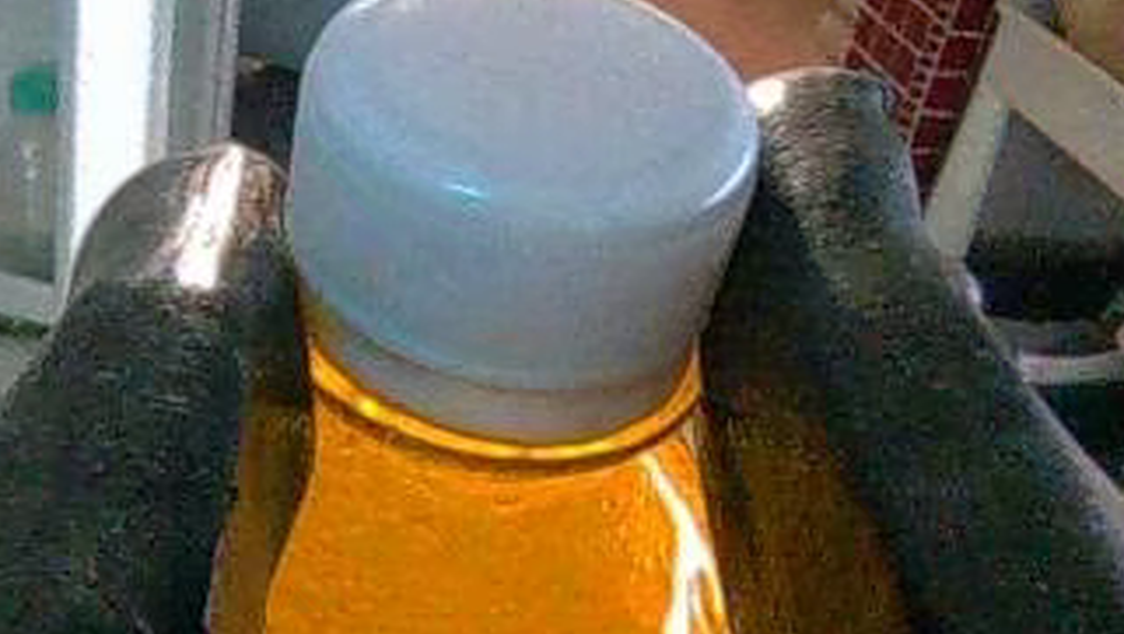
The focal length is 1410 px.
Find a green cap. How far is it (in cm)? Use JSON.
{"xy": [33, 92], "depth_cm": 82.6}
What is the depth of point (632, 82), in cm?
8.7
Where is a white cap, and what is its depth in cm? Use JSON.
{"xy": [523, 148], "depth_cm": 7.9}
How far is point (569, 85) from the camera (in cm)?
8.5
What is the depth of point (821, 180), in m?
0.086
